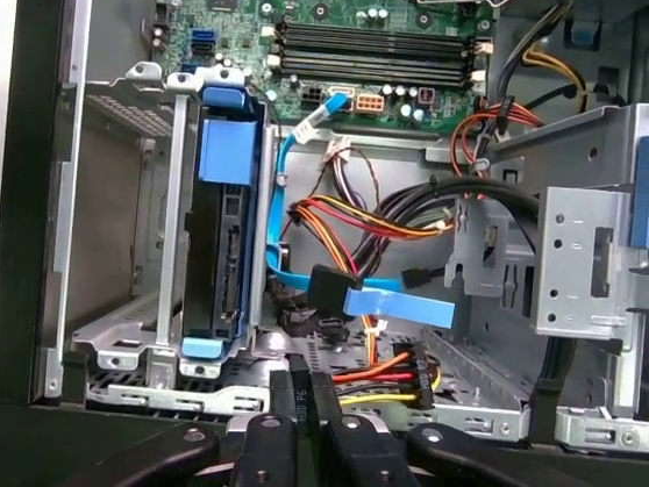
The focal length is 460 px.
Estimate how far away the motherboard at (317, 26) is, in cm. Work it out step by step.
Real span: about 23.7 cm
Edge pixels: (158, 21), (490, 33)
Span in pixels = sqrt((490 - 158)^2 + (33 - 21)^2) = 332 px
Distance = focal length * real span / span in pixels = 460 * 23.7 / 332 = 32.8 cm
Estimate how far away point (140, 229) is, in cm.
34.6
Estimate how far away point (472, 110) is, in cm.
32.7
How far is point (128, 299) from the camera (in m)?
0.324
